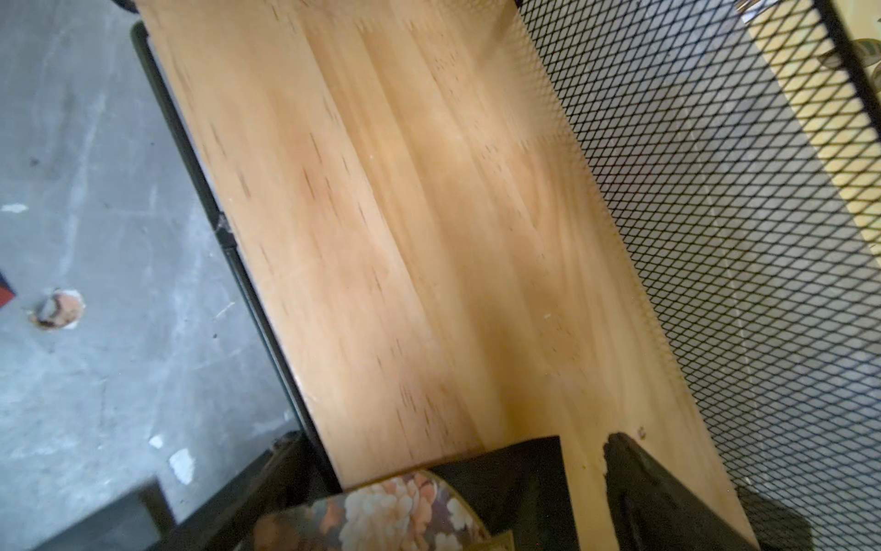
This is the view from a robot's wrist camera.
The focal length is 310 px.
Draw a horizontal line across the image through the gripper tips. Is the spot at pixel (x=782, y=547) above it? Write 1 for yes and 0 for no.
0
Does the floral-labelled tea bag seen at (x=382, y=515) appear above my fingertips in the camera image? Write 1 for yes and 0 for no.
0
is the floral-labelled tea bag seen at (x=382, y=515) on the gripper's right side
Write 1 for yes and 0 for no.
0
